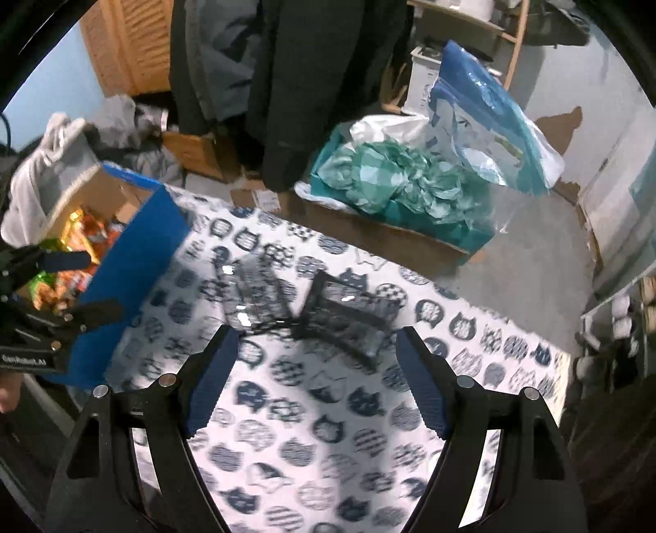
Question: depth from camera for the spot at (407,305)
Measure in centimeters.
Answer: About 29.4 cm.

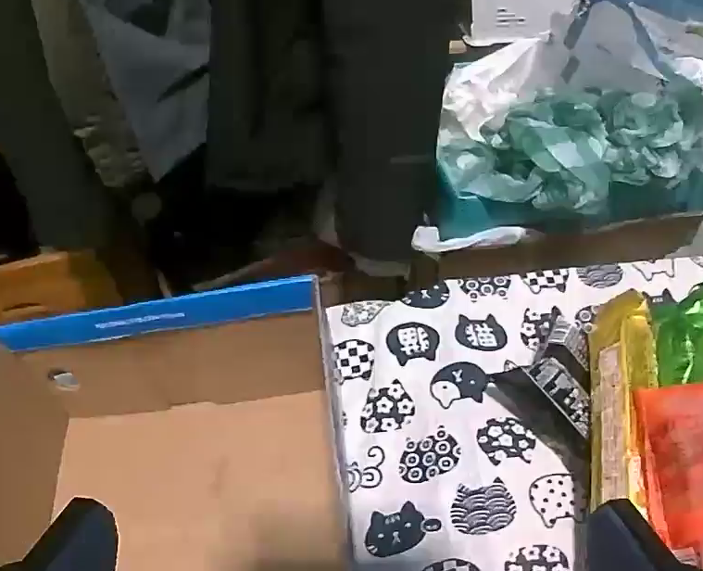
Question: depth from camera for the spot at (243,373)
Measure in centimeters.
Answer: About 36.9 cm.

